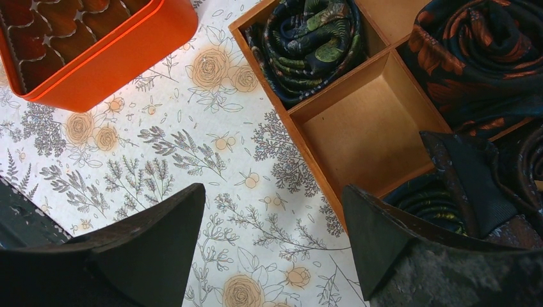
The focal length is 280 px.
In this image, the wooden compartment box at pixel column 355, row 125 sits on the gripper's right.
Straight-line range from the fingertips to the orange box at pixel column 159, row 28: 7.9 inches.
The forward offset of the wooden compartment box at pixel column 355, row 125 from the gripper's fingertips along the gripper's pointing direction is 3.5 inches.
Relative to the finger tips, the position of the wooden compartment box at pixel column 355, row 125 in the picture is higher.
